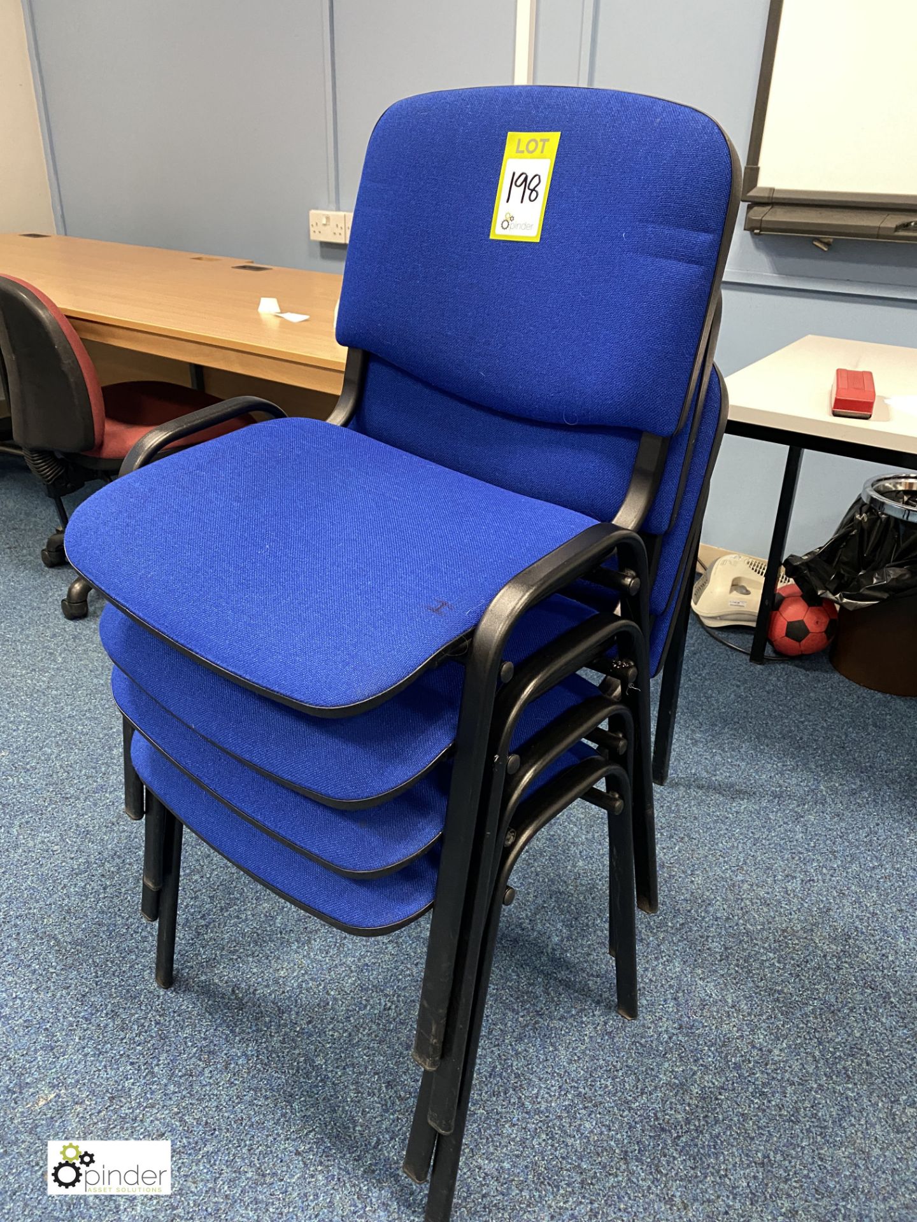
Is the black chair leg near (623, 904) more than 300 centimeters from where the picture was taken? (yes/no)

No.

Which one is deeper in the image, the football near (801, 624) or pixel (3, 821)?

The football near (801, 624).

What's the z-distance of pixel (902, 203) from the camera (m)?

About 2.155 meters.

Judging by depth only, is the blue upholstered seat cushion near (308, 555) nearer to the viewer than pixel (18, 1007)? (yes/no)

Yes.

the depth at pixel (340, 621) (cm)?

About 104.1 centimeters.

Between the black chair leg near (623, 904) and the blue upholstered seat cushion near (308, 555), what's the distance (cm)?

About 60.6 centimeters.

